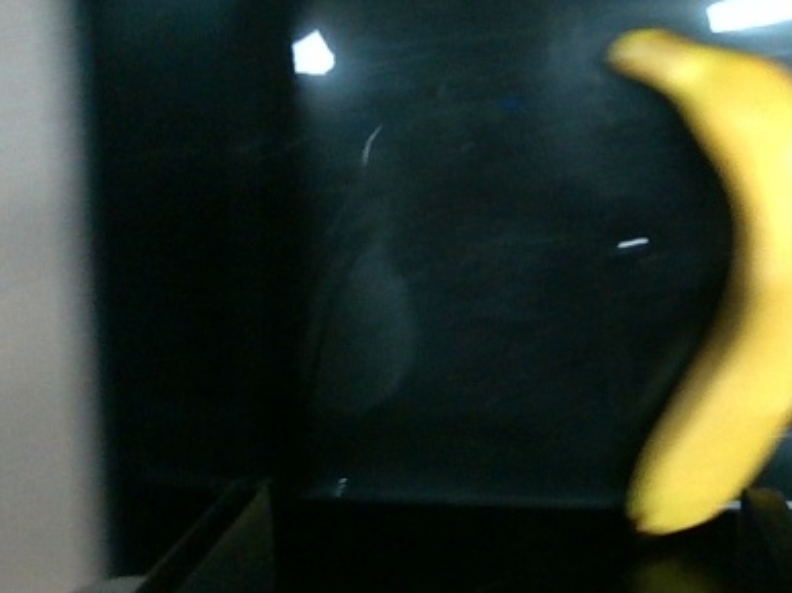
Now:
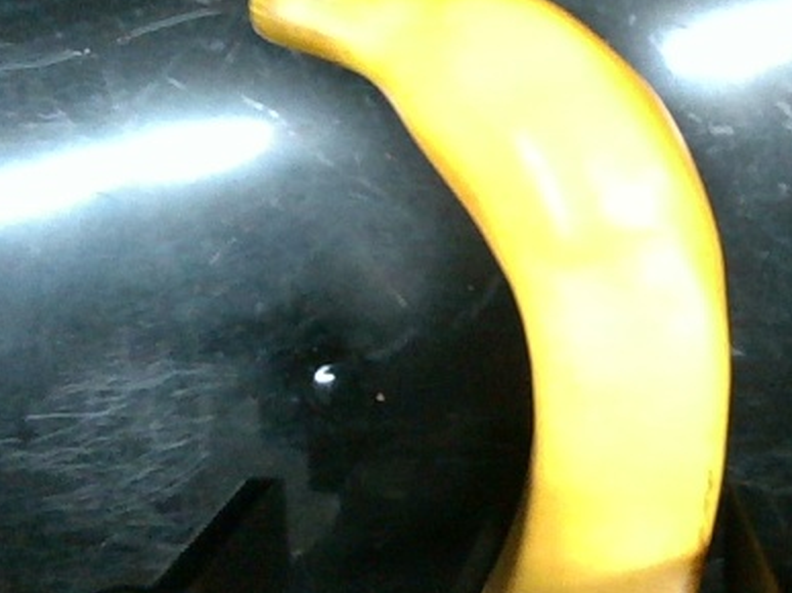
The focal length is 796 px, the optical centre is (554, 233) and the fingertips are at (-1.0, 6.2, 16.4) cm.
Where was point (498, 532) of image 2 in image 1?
[703, 322]
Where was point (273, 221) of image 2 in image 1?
[595, 155]
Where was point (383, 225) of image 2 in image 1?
[656, 162]
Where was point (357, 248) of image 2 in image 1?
[640, 172]
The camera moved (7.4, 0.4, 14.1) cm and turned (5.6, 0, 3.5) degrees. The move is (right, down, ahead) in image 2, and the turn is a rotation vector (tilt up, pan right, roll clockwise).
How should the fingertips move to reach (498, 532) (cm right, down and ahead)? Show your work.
In image 1: (703, 322)
Lens distortion: small
Corrected for the turn = (703, 322) rotated by (-5.6, 0, -3.5) degrees = (713, 392)
Disparity in x = 713 - 498 = 215 px
Pixels from centre = 713 - 554 = 159 px
Depth = (focal length * move right - pixels from centre * move ahead) / disparity = (796 * 7.4 - 159 * 14.1) / 215 = (5890.4 - 2241.9) / 215 = 3648.5 / 215 = 17.0 cm
Right of the camera = (x - centre x) * depth / focal length = (498 - 554) * 17.0 / 796 = -1.2 cm
Down from the camera = (y - centre y) * depth / focal length = (532 - 233) * 17.0 / 796 = 6.4 cm
From the fingertips = (right, down, depth) - fingertips = (-1.2, 6.4, 17.0) - (-1.0, 6.2, 16.4) = (-0.2, 0.2, 0.6) cm
Between the fingers? maybe
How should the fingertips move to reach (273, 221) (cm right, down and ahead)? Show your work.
In image 1: (595, 155)
Lens distortion: small
Corrected for the turn = (595, 155) rotated by (-5.6, 0, -3.5) degrees = (592, 231)
Disparity in x = 592 - 273 = 319 px
Pixels from centre = 592 - 554 = 38 px
Depth = (focal length * move right - pixels from centre * move ahead) / disparity = (796 * 7.4 - 38 * 14.1) / 319 = (5890.4 - 535.8) / 319 = 5354.6 / 319 = 16.8 cm
Right of the camera = (x - centre x) * depth / focal length = (273 - 554) * 16.8 / 796 = -5.9 cm
Down from the camera = (y - centre y) * depth / focal length = (221 - 233) * 16.8 / 796 = -0.3 cm
From the fingertips = (right, down, depth) - fingertips = (-5.9, -0.3, 16.8) - (-1.0, 6.2, 16.4) = (-4.9, -6.5, 0.4) cm
Between the fingers? no
